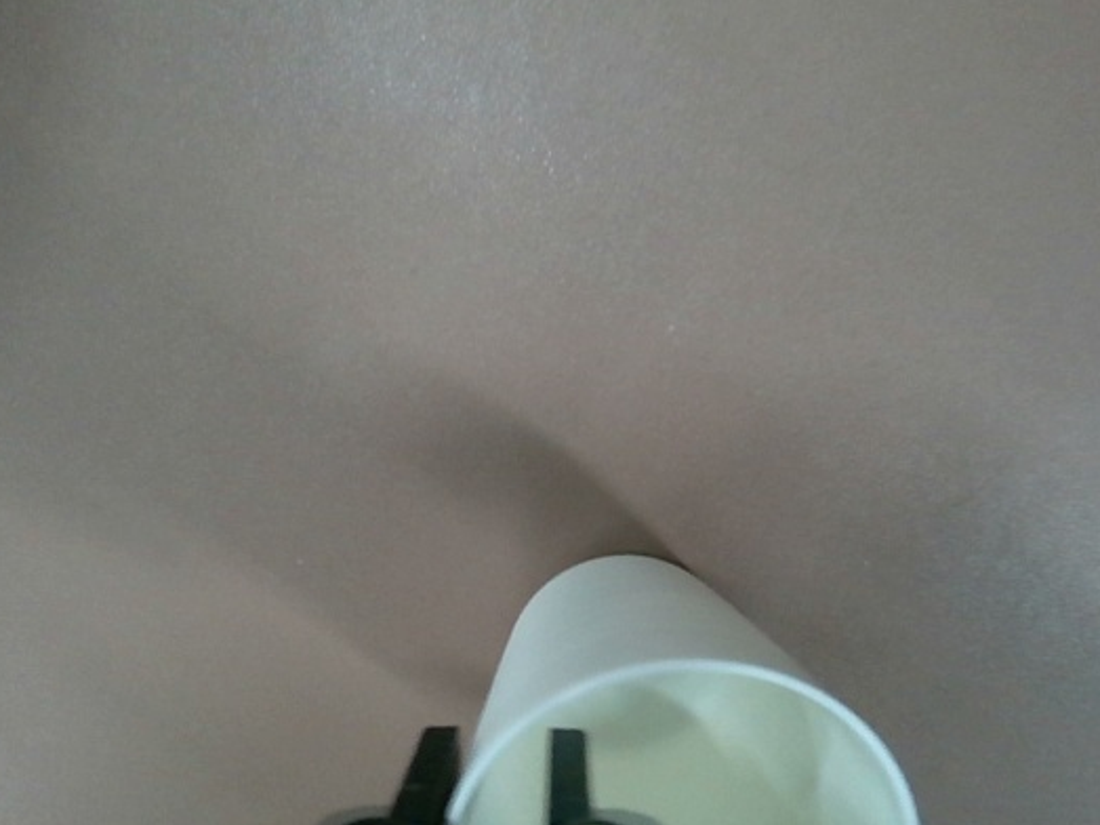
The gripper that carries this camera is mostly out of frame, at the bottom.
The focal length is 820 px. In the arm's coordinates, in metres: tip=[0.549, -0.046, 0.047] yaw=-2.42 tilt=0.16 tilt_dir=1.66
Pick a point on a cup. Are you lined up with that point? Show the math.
Cup: at (716, 739)
Spot straight below the gripper: (500, 805)
Error right in the picture ≈ 0.047 m
Error up in the picture ≈ -0.007 m (measured parallel to the ground, though from here the point appears above the landing spot)
Picture right, in the arm's axes = (cos(yaw), sin(yaw)) = (cos(-2.42), sin(-2.42)) = (-0.751, -0.661)
Picture up, in the arm's axes = (-sin(yaw), cos(yaw)) = (0.661, -0.751)
Move = error right × picture right + error up × picture up = 0.047 × (-0.751, -0.661) + (-0.007) × (0.661, -0.751) = (-0.040, -0.026) m
Target = tip + move = (0.549, -0.046) + (-0.040, -0.026) = (0.509, -0.072) m
Length of the move = √((-0.040)² + (-0.026)²) = 0.048 m
Lined up (within 0.02 m)? 0.048 ≥ 0.02, so no
